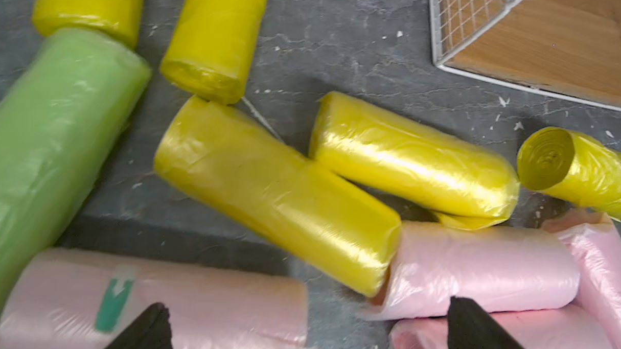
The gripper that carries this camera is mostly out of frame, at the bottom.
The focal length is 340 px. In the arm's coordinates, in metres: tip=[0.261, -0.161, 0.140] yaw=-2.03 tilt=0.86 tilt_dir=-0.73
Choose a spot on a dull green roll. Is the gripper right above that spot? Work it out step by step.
Dull green roll: at (6, 183)
Spot straight below the gripper: (261, 299)
Gap right in the picture ≈ -0.118 m
Gap up in the picture ≈ 0.047 m
Picture right, in the arm's axes = (cos(yaw), sin(yaw)) = (cos(-2.03), sin(-2.03)) = (-0.443, -0.896)
Picture up, in the arm's axes = (-sin(yaw), cos(yaw)) = (0.896, -0.443)
Move = gap right · picture right + gap up · picture up = -0.118 · (-0.443, -0.896) + 0.047 · (0.896, -0.443) = (0.094, 0.085) m
Target = tip + move = (0.261, -0.161) + (0.094, 0.085) = (0.355, -0.076) m
Length of the move = √(0.094² + 0.085²) = 0.127 m
Lined up (within 0.02 m)? 0.127 ≥ 0.02, so no
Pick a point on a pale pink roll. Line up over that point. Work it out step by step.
Pale pink roll: at (219, 316)
Spot straight below the gripper: (261, 299)
Gap right in the picture ≈ -0.020 m
Gap up in the picture ≈ -0.007 m
Picture right, in the arm's axes = (cos(yaw), sin(yaw)) = (cos(-2.03), sin(-2.03)) = (-0.443, -0.896)
Picture up, in the arm's axes = (-sin(yaw), cos(yaw)) = (0.896, -0.443)
Move = gap right · picture right + gap up · picture up = -0.020 · (-0.443, -0.896) + (-0.007) · (0.896, -0.443) = (0.003, 0.021) m
Target = tip + move = (0.261, -0.161) + (0.003, 0.021) = (0.264, -0.140) m
Length of the move = √(0.003² + 0.021²) = 0.021 m
Lined up before the move (within 0.02 m)? 0.021 ≥ 0.02, so no
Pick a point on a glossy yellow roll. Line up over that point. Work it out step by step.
Glossy yellow roll: at (277, 193)
Spot straight below the gripper: (261, 299)
Gap right in the picture ≈ 0.006 m
Gap up in the picture ≈ 0.049 m
Picture right, in the arm's axes = (cos(yaw), sin(yaw)) = (cos(-2.03), sin(-2.03)) = (-0.443, -0.896)
Picture up, in the arm's axes = (-sin(yaw), cos(yaw)) = (0.896, -0.443)
Move = gap right · picture right + gap up · picture up = 0.006 · (-0.443, -0.896) + 0.049 · (0.896, -0.443) = (0.041, -0.027) m
Target = tip + move = (0.261, -0.161) + (0.041, -0.027) = (0.302, -0.188) m
Length of the move = √(0.041² + (-0.027)²) = 0.049 m
Lined up before the move (within 0.02 m)? 0.049 ≥ 0.02, so no
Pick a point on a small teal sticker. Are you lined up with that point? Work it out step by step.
Small teal sticker: at (116, 296)
Spot straight below the gripper: (261, 299)
Gap right in the picture ≈ -0.066 m
Gap up in the picture ≈ 0.002 m
Picture right, in the arm's axes = (cos(yaw), sin(yaw)) = (cos(-2.03), sin(-2.03)) = (-0.443, -0.896)
Picture up, in the arm's axes = (-sin(yaw), cos(yaw)) = (0.896, -0.443)
Move = gap right · picture right + gap up · picture up = -0.066 · (-0.443, -0.896) + 0.002 · (0.896, -0.443) = (0.031, 0.058) m
Target = tip + move = (0.261, -0.161) + (0.031, 0.058) = (0.292, -0.103) m
Length of the move = √(0.031² + 0.058²) = 0.066 m
Lined up (within 0.02 m)? 0.066 ≥ 0.02, so no
